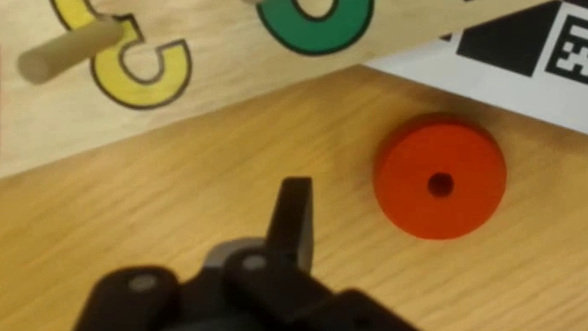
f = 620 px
Taking 4.8 inches as the threshold, is the spot at 178,194 beyond it from the camera? Yes or no?
Yes
How far is the spot at 171,108 from the spot at 54,247? A rough figure will do.
Roughly 3 inches
Quick one: depth of the spot at 71,230? A rough figure will do.
Roughly 8 inches
Which of the spot at 34,53 and the spot at 54,247 is at the greater distance from the camera?
The spot at 54,247
How far is the spot at 450,214 from where the picture was taken? A rough figure will do.
Roughly 7 inches
How far is the spot at 101,112 from where the picture was taken? A rough figure will do.
Roughly 6 inches
Estimate the true distance between the spot at 101,112 and the spot at 450,214. A rough figure will do.
Roughly 4 inches
